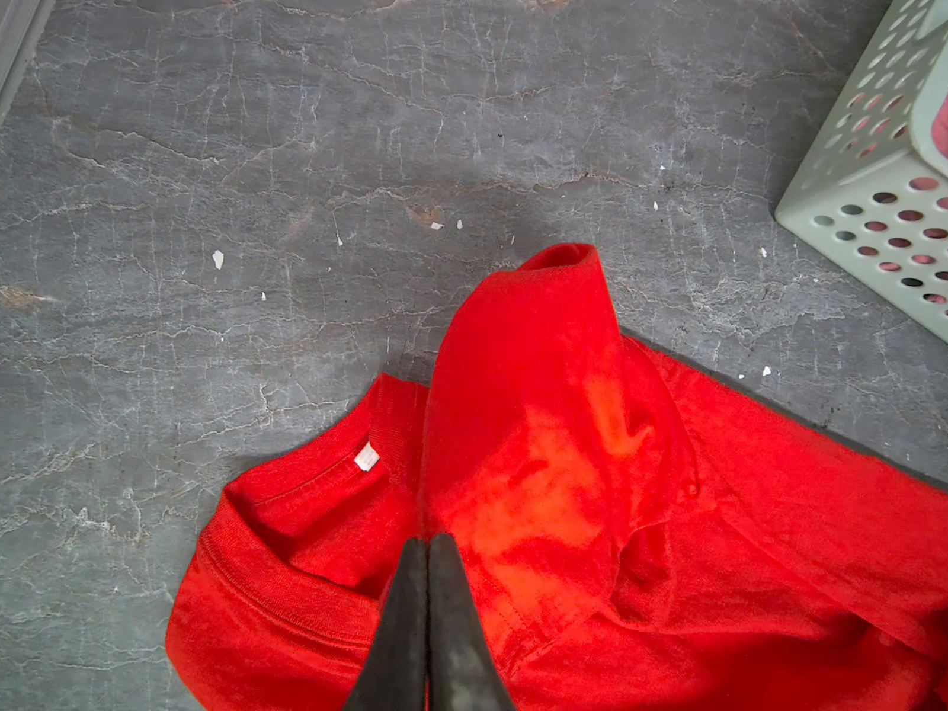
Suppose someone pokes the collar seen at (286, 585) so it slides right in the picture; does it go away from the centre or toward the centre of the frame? toward the centre
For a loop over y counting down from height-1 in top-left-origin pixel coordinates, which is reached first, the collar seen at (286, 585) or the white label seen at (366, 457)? the collar
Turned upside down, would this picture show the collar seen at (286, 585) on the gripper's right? yes
